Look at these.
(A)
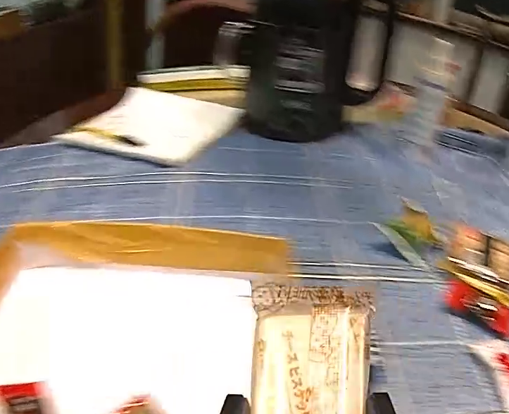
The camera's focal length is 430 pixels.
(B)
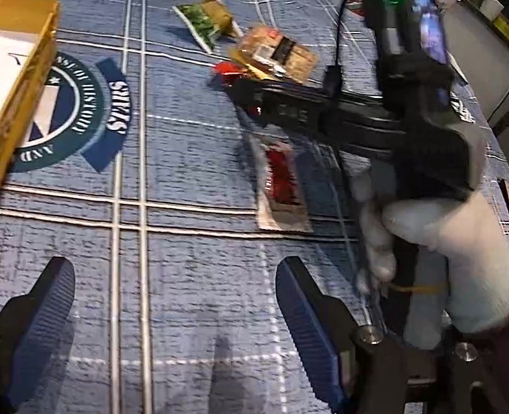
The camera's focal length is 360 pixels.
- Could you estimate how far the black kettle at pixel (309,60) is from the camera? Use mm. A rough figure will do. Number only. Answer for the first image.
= 514
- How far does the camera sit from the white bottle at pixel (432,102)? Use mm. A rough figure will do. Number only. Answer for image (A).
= 508
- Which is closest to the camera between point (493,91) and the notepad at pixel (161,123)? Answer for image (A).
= notepad at pixel (161,123)
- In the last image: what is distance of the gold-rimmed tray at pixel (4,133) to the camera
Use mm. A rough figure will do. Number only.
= 136
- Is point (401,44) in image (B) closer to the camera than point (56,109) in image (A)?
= yes
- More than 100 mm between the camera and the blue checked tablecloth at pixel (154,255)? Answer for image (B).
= yes
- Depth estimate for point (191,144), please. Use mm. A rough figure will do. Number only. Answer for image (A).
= 530
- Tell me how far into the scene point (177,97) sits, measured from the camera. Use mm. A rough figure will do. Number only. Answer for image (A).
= 635
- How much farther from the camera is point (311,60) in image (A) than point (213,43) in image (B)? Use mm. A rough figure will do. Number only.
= 228
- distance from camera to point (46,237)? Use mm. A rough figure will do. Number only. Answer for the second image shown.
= 151
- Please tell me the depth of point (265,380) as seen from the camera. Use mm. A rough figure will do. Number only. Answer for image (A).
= 115
